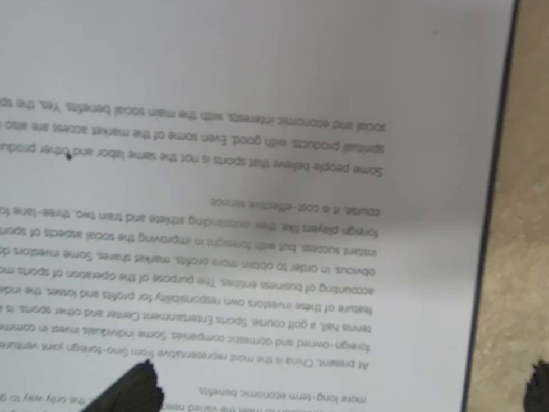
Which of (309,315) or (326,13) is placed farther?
(309,315)

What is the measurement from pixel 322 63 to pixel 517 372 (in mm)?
126

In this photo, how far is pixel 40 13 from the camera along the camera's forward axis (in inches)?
4.85

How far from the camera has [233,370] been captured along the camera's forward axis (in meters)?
0.144

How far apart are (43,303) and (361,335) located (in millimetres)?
108

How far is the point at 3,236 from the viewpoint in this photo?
0.143 metres

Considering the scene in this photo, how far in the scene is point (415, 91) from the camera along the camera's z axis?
0.369ft

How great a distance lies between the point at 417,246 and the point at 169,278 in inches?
3.34

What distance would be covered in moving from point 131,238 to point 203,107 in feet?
0.156

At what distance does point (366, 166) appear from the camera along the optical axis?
12.1cm

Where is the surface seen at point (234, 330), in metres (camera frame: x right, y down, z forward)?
(-0.012, 0.040, 0.140)

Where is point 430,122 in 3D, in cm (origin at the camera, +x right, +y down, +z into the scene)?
(5.1, -2.5, 11.4)

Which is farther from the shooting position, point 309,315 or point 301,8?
point 309,315

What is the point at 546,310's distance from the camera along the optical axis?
12.4 centimetres

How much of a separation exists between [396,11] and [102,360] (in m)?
0.148

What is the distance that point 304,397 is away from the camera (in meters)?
0.143

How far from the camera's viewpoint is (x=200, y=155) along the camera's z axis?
0.417ft

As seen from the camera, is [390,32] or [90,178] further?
[90,178]

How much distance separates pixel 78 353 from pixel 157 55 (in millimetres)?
100

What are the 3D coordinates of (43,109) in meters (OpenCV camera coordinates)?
(-0.069, -0.029, 0.130)

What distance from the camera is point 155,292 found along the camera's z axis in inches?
5.54
